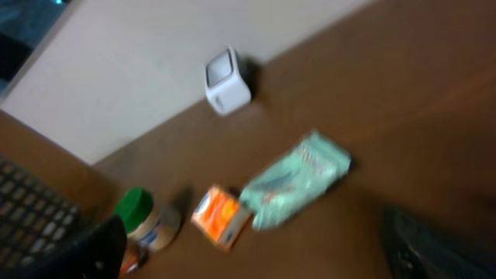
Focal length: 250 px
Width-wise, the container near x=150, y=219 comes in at 5cm.
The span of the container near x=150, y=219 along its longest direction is 10cm.
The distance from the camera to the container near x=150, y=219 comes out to 35cm.
